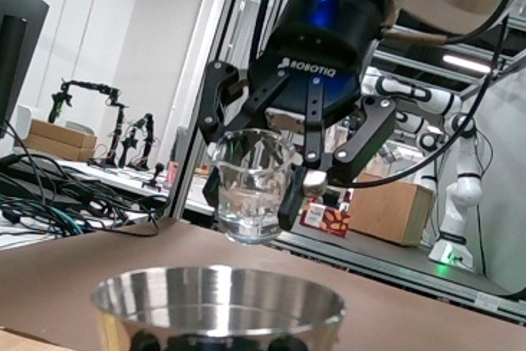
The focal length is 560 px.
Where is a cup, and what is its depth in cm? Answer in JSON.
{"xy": [252, 158], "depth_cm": 35.0}
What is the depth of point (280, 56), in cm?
37.4
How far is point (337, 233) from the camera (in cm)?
252.6
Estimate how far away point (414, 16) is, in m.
0.446
